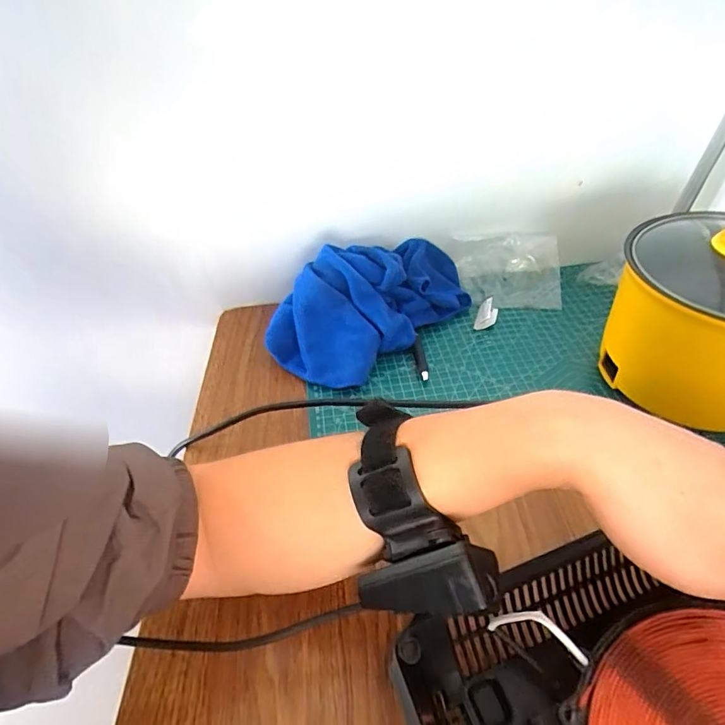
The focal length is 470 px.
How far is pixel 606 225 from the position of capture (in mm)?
616

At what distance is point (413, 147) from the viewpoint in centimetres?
33.3

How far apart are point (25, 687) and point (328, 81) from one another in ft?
1.011

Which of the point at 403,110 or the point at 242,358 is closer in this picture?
the point at 403,110

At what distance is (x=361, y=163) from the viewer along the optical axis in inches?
13.46

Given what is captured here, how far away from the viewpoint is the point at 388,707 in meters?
0.277

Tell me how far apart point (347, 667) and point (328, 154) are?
0.333 meters

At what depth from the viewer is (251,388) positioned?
48.4cm

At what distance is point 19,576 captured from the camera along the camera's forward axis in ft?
0.649

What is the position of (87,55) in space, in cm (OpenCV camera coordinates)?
(-18.4, -20.5, 31.2)

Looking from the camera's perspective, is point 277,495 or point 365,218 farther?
point 365,218

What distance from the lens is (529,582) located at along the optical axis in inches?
10.59

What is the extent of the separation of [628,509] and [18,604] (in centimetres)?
25.8

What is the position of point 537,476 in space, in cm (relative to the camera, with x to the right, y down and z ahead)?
(7.9, 5.1, 20.9)

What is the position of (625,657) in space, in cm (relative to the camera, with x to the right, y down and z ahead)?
(13.0, 14.6, 23.1)

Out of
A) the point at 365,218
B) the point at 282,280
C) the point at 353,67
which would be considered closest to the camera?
the point at 353,67

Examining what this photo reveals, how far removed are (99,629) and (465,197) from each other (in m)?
0.437

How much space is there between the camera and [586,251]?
0.655 m

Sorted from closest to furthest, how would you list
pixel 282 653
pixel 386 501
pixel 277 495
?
pixel 386 501, pixel 277 495, pixel 282 653

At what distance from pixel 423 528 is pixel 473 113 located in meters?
0.266

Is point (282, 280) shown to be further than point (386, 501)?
Yes

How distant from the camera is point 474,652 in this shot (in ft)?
0.886

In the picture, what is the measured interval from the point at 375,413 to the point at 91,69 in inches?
12.12
